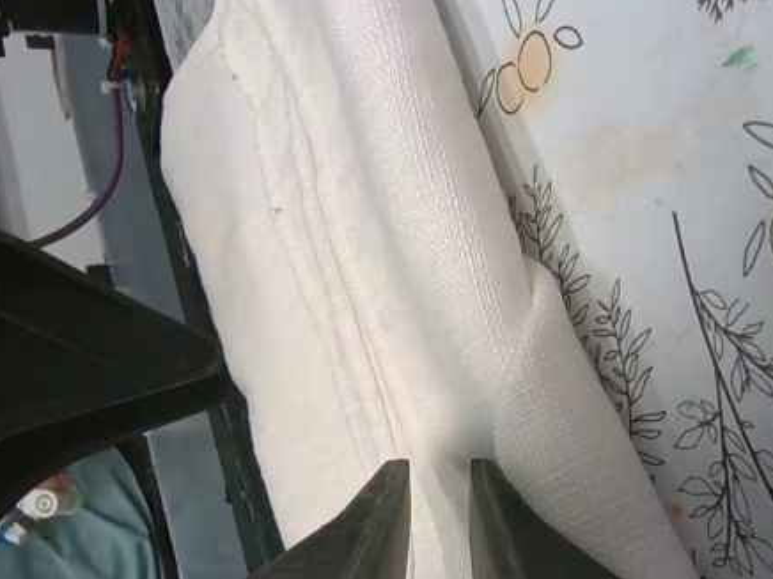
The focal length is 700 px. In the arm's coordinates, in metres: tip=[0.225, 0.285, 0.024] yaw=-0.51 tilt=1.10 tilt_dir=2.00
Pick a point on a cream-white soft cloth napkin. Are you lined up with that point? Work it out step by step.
Cream-white soft cloth napkin: pixel (392, 328)
Going straight down, the gripper lands at: (451, 474)
Offset right in the image ~ -0.021 m
Offset up in the image ~ 0.029 m
Image right, in the arm's axes = (cos(yaw), sin(yaw)) = (cos(-0.51), sin(-0.51)) = (0.873, -0.488)
Image up, in the arm's axes = (-sin(yaw), cos(yaw)) = (0.488, 0.873)
Move = offset right * image right + offset up * image up = -0.021 * (0.873, -0.488) + 0.029 * (0.488, 0.873) = (-0.004, 0.036) m
Target = tip + move = (0.225, 0.285) + (-0.004, 0.036) = (0.221, 0.321) m
Distance to move = sqrt((-0.004)**2 + 0.036**2) = 0.036 m
Lined up (within 0.02 m)? 0.036 >= 0.02, so no
